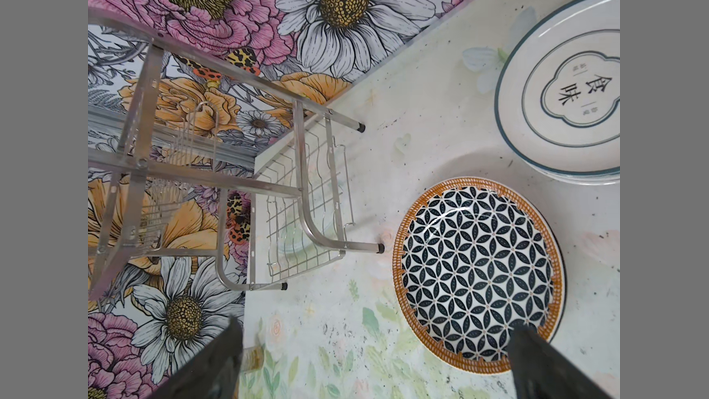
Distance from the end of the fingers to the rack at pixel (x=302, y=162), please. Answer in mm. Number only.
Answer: 340
